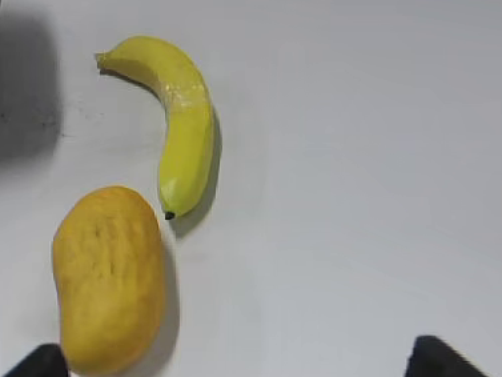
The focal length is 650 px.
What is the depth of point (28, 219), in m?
0.423
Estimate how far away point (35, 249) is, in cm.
40.9
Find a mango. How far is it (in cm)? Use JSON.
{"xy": [107, 243], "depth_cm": 34.9}
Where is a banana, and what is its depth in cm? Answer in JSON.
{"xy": [145, 60], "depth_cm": 48.2}
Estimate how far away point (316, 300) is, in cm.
39.0
